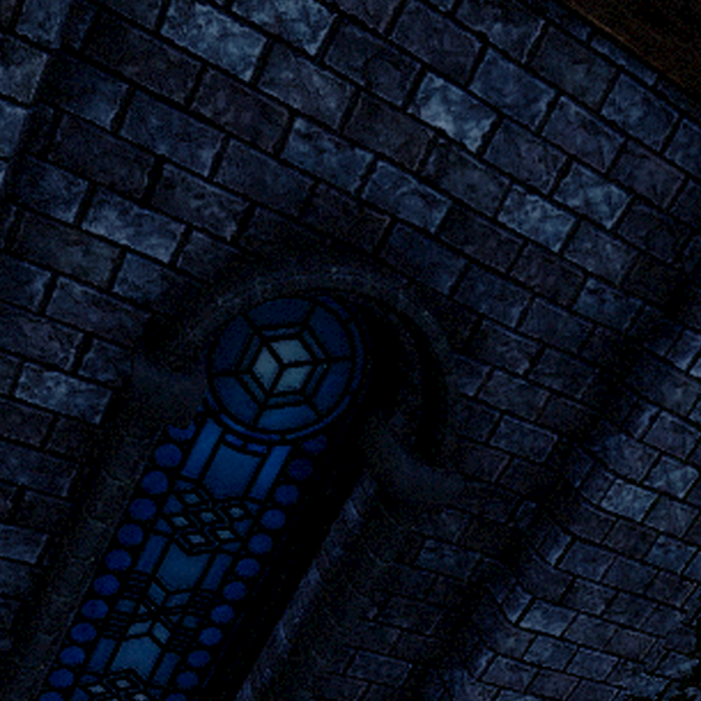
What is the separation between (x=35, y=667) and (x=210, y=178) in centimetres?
221

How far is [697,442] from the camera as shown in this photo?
11.6 ft

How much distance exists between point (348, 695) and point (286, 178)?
2787 mm

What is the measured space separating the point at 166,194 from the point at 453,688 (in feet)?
9.46

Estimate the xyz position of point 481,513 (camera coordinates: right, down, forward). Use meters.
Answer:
(0.66, 0.84, 3.74)

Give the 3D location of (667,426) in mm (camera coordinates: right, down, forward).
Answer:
(1473, 360, 3450)

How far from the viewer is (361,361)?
148 inches

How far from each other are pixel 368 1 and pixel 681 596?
329 cm

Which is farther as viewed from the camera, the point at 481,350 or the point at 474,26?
the point at 481,350

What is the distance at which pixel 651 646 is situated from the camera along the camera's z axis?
3.99 m

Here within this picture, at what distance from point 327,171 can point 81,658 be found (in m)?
2.99

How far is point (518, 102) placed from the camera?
119 inches

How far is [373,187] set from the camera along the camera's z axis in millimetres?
2998

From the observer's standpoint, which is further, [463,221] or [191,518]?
[191,518]

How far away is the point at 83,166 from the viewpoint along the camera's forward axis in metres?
2.70

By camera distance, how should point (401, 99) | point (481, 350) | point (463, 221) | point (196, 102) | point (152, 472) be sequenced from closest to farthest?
point (196, 102) < point (401, 99) < point (463, 221) < point (481, 350) < point (152, 472)

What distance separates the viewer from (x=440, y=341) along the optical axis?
301 centimetres

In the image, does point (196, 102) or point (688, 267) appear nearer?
point (196, 102)

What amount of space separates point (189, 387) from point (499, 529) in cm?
189

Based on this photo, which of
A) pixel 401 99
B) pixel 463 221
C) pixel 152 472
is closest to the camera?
pixel 401 99

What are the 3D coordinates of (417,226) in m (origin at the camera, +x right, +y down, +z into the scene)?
(0.28, -0.51, 3.10)

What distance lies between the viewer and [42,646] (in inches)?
121

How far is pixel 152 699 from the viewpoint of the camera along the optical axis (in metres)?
4.21
